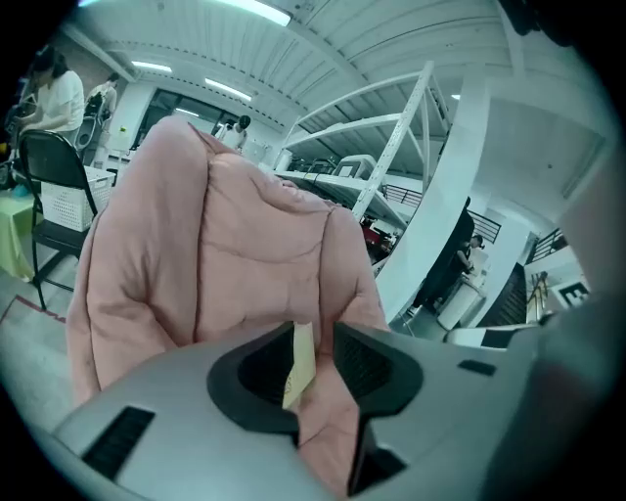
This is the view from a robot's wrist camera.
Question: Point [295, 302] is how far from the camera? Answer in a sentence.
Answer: The distance from the camera to point [295, 302] is 40 cm.

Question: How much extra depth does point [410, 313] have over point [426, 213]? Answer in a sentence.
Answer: With point [426, 213] set to zero depth, point [410, 313] sits at 79 cm.

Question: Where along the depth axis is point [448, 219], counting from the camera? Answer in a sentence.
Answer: Point [448, 219] has a depth from the camera of 75 cm.

